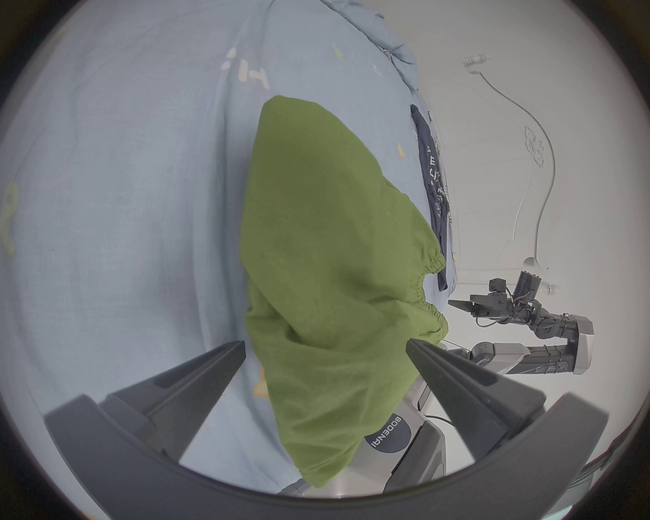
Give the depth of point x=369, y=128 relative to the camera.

22.6 centimetres

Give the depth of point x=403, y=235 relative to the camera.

16.6 centimetres

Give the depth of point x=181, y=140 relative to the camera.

7.2 centimetres

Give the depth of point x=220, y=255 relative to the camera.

9.3 centimetres

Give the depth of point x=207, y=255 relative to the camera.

8.7 centimetres

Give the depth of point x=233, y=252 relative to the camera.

9.9 centimetres

